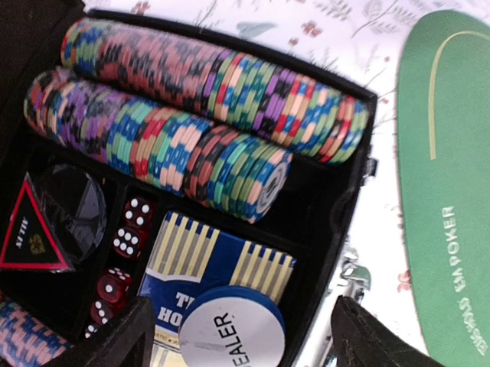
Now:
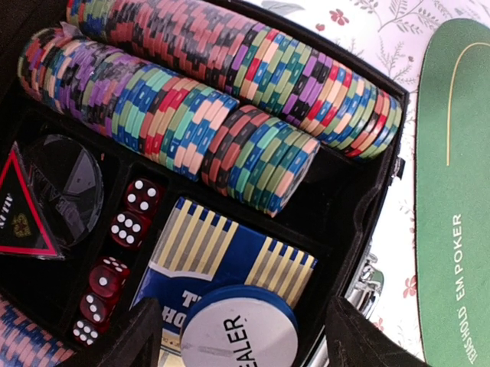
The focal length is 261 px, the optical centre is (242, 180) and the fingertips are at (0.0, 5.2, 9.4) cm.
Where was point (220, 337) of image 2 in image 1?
[212, 333]
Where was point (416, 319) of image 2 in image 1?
[414, 314]
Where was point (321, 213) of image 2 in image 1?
[303, 217]
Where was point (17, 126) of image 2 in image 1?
[28, 159]
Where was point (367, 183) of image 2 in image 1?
[342, 185]
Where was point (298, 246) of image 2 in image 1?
[277, 248]
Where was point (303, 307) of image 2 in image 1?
[287, 304]
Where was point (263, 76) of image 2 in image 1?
[231, 98]
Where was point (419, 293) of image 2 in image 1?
[415, 287]
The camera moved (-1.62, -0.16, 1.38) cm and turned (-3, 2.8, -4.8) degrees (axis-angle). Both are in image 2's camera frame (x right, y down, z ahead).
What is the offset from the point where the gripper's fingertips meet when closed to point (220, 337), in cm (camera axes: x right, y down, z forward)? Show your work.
Same point in image 1: (212, 333)
Lens distortion: too large to triangulate
Depth by eye ≈ 8.7 cm
Right of the camera ≈ -0.8 cm
Down from the camera ≈ 6.0 cm
From the fingertips = (right, down, depth) − fingertips = (-0.8, 6.0, 8.7) − (0.0, 5.2, 9.4) = (-0.8, 0.8, -0.7) cm
Between the fingers? yes
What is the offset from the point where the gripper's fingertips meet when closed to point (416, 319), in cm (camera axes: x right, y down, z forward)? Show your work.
Same point in image 1: (414, 314)
Lens distortion: too large to triangulate
Depth by eye ≈ 13.9 cm
Right of the camera ≈ 12.3 cm
Down from the camera ≈ 10.0 cm
From the fingertips = (right, down, depth) − fingertips = (12.3, 10.0, 13.9) − (0.0, 5.2, 9.4) = (12.3, 4.8, 4.5) cm
Between the fingers? no
